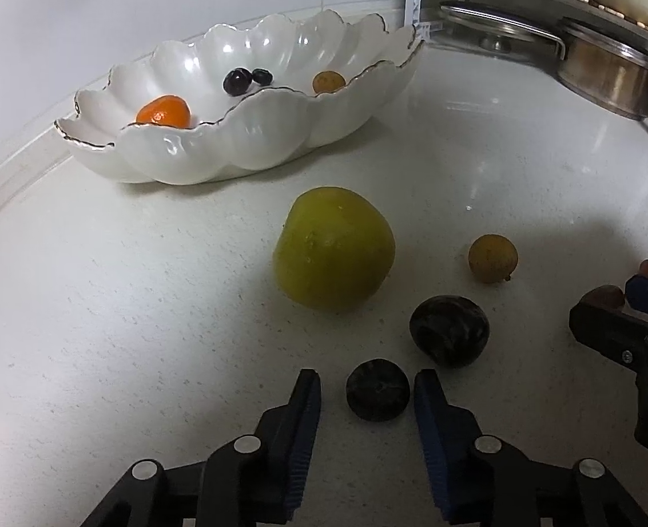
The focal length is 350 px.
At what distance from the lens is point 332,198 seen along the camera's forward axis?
0.411 ft

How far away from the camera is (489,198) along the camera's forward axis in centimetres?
18.5

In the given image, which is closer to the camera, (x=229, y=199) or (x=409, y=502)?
(x=409, y=502)

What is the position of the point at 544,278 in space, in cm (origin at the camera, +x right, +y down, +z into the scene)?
(10.5, 0.6, 14.5)

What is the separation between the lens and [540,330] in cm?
12.8

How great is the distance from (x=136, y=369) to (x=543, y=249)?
8.10 inches

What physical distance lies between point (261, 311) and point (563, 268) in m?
0.149

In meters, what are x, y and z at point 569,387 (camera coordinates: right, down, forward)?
(0.097, 0.049, 0.109)

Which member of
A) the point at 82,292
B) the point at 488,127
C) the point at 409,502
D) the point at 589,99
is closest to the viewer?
the point at 409,502

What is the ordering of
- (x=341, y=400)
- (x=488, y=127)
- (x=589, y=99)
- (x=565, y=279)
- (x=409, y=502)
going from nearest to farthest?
1. (x=409, y=502)
2. (x=341, y=400)
3. (x=565, y=279)
4. (x=488, y=127)
5. (x=589, y=99)

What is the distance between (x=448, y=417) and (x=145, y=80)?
0.364 meters

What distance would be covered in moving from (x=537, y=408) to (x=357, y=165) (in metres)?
0.169

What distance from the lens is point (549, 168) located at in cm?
20.6

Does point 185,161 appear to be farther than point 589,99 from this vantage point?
No

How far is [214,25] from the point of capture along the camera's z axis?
334 millimetres

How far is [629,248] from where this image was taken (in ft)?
0.502

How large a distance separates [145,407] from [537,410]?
156 mm

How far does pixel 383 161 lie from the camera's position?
0.707ft

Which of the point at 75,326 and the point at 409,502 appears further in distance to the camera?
the point at 75,326

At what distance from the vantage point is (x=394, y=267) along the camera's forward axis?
158 millimetres

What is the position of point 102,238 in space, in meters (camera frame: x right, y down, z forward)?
(-0.145, -0.018, 0.197)

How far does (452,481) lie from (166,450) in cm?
10.4

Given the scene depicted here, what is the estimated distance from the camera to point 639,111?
0.907ft
